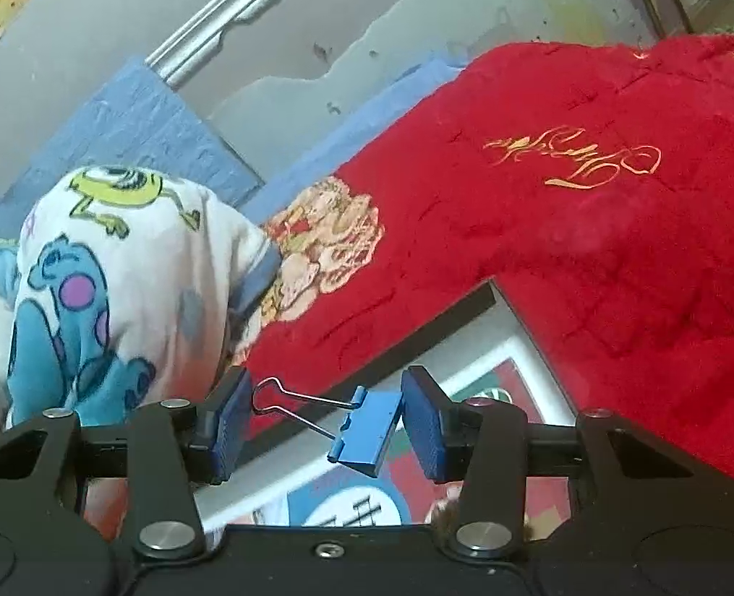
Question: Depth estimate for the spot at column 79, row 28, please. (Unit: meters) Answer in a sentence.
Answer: Seen from the camera, the spot at column 79, row 28 lies at a depth of 0.932 m.

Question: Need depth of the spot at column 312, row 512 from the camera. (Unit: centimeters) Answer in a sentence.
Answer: The spot at column 312, row 512 appears at a camera distance of 29.3 cm.

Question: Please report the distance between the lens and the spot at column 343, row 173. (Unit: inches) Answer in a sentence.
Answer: The depth of the spot at column 343, row 173 is 27.3 in.

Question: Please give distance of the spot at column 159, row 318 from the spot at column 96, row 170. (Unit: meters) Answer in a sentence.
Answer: The Euclidean distance from the spot at column 159, row 318 to the spot at column 96, row 170 measures 0.234 m.

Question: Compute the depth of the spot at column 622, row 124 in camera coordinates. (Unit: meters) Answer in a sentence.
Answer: From the lens, the spot at column 622, row 124 is about 0.352 m away.

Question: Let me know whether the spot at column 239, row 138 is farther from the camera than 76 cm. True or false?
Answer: true

